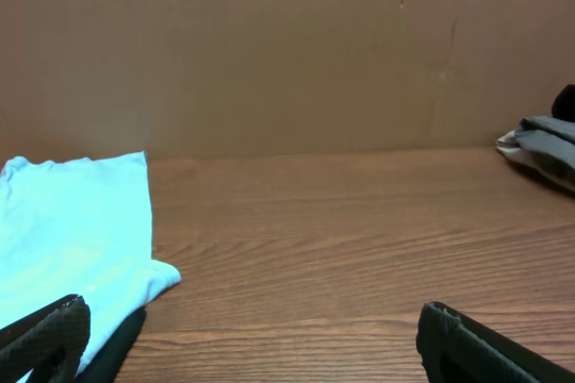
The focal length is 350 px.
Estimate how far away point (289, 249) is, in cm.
39.3
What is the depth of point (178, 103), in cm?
56.7
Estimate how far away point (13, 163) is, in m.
0.525
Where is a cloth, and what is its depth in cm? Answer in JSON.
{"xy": [45, 239], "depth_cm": 39.2}
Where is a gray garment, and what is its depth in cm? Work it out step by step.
Location: (558, 142)
Opposite edges: (551, 175), (562, 121)
Apparent size = √((562 − 551)² + (175 − 121)²) = 55 px
Actual size ≈ 8.2 cm
Depth = focal length × actual size ÷ apparent size = 350 × 8.2 ÷ 55 = 52.2 cm
